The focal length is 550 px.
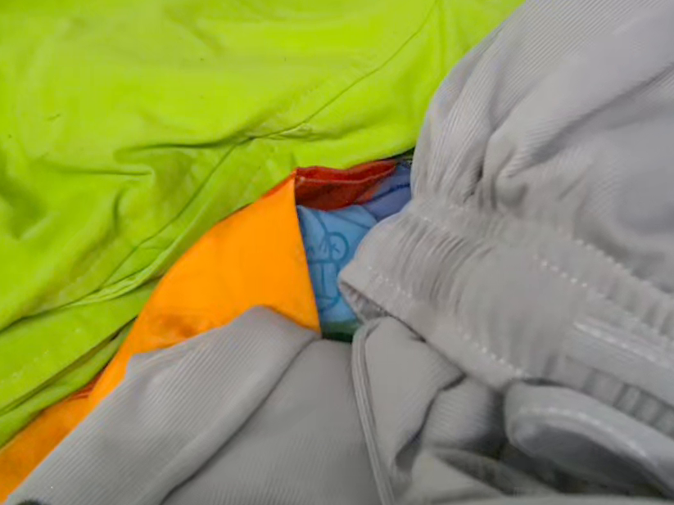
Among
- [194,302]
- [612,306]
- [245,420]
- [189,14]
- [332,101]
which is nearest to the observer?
[612,306]

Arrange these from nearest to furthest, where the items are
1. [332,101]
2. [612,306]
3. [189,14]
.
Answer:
[612,306]
[332,101]
[189,14]

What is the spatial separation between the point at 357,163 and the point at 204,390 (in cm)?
8.7

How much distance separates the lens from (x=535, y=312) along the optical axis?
0.111m

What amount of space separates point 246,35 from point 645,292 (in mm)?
160

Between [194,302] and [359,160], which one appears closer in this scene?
[194,302]

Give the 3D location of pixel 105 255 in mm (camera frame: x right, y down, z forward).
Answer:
(-71, 1, 167)

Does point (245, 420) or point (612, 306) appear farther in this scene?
point (245, 420)

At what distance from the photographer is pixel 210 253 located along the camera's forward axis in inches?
6.14

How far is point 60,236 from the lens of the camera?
6.48 inches

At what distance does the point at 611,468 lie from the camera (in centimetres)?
9.4

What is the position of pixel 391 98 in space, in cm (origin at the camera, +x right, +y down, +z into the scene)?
(1.8, -5.0, 18.8)

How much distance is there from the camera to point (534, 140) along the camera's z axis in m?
0.131

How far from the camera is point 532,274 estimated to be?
0.374 ft

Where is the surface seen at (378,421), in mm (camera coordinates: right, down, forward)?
(9, 34, 121)

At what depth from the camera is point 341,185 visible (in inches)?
6.75

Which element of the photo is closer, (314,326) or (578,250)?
(578,250)

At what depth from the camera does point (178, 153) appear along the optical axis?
0.175 metres

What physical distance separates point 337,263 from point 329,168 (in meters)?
0.035

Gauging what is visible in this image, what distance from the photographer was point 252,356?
13.6 centimetres

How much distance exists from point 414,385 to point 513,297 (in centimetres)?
2.7

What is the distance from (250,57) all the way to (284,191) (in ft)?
0.204

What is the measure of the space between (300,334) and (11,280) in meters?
0.087
